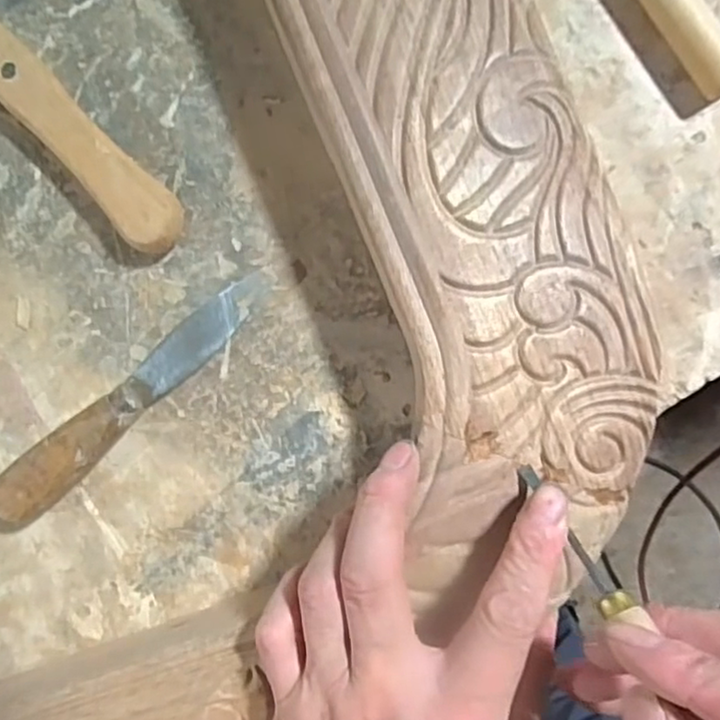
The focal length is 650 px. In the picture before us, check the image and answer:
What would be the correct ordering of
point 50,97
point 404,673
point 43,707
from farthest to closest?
point 50,97, point 43,707, point 404,673

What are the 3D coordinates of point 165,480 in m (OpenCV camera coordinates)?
(-0.092, 0.057, 0.294)

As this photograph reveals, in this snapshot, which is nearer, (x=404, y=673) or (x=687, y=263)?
(x=404, y=673)

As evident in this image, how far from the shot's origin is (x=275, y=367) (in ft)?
0.96

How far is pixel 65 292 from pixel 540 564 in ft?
0.78

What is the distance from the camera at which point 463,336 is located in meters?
0.25

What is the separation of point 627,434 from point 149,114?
24.8cm

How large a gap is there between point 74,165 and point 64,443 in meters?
0.12

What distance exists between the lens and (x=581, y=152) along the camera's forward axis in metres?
0.27

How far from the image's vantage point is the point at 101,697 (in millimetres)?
251

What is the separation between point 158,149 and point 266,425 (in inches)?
5.41

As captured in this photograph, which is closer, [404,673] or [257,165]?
[404,673]

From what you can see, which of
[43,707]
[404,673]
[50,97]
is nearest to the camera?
[404,673]

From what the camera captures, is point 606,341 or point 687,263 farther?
point 687,263

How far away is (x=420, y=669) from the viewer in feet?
0.73

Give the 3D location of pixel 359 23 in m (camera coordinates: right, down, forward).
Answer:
(-0.002, -0.126, 0.255)

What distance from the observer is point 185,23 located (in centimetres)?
29.9

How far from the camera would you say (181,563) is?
0.962 ft

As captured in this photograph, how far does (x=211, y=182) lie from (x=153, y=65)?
0.06 meters

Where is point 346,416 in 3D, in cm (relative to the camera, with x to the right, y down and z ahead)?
(-0.7, 2.6, 29.2)

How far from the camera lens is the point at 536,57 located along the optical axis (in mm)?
271

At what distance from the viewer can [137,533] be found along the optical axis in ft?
0.97

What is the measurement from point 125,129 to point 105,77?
2.6 cm
